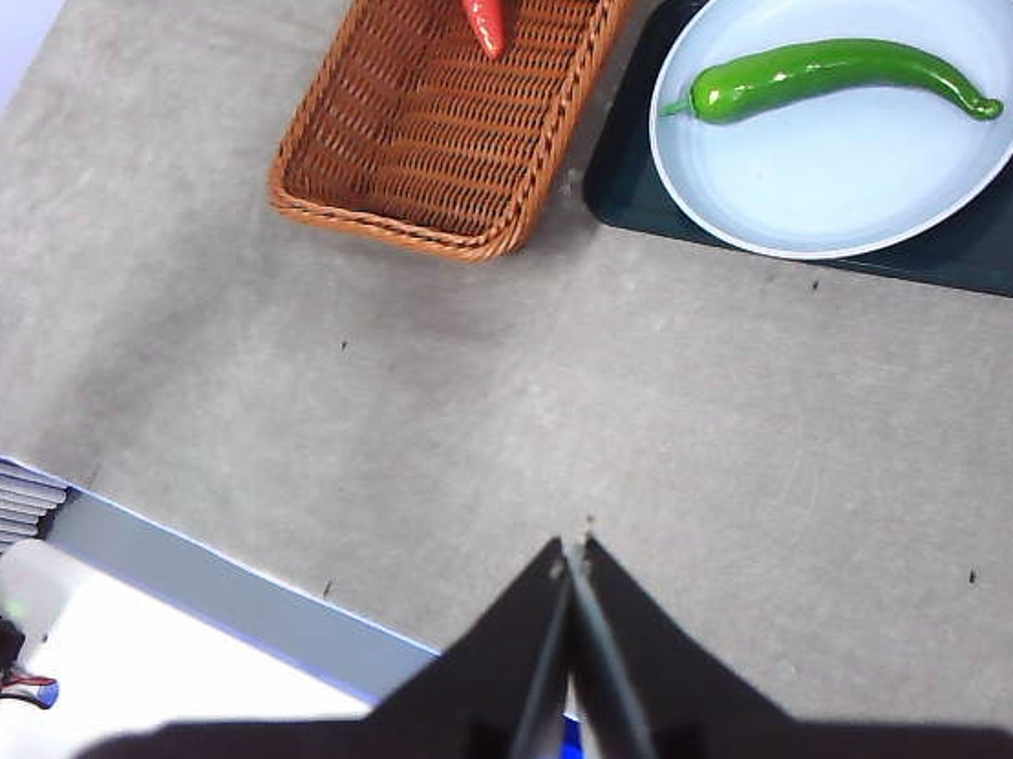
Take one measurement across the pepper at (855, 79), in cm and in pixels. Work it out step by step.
Real size ≈ 14.2 cm
Opposite edges: (693, 81), (966, 79)
Size in pixels = √((966 − 693)² + (81 − 79)²) = 273 px
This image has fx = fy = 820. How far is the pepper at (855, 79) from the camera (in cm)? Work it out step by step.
Distance = focal length × real size ÷ size in pixels = 820 × 14.2 ÷ 273 = 42.7 cm
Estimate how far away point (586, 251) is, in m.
0.504
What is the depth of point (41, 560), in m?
0.594
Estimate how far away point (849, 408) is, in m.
0.419
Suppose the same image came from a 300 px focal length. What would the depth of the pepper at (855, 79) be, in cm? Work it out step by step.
Distance = focal length × real size ÷ size in pixels = 300 × 14.2 ÷ 273 = 15.6 cm
